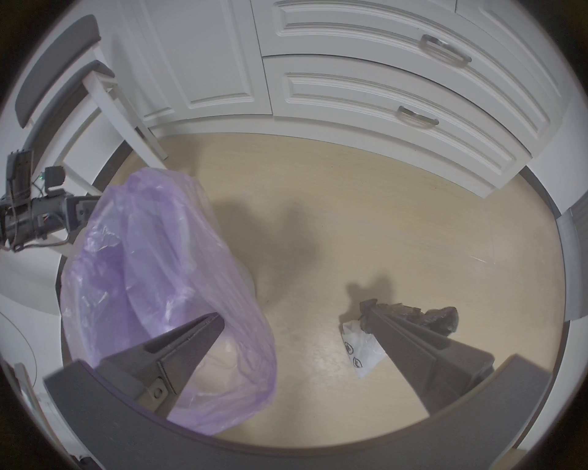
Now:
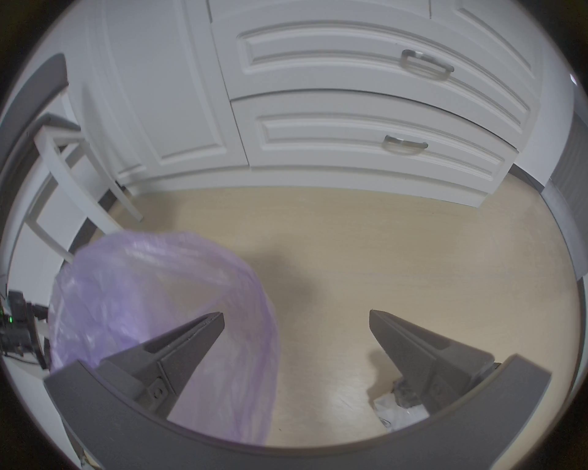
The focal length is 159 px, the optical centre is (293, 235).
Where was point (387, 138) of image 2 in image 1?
[401, 108]
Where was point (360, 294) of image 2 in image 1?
[350, 236]
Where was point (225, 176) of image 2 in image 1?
[249, 123]
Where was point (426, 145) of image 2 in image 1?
[437, 122]
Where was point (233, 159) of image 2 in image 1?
[258, 108]
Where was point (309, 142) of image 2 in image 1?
[329, 101]
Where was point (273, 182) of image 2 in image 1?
[293, 134]
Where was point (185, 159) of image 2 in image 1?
[213, 105]
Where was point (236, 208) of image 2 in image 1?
[256, 152]
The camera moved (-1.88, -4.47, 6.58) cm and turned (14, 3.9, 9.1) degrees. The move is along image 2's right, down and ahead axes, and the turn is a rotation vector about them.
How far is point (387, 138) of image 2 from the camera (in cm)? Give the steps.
Same point in image 1: (401, 108)
Lens distortion: too large to triangulate
Depth by eye ≈ 29.2 cm
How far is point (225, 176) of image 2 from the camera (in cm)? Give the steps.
Same point in image 1: (249, 123)
Lens distortion: too large to triangulate
Depth by eye ≈ 47.6 cm
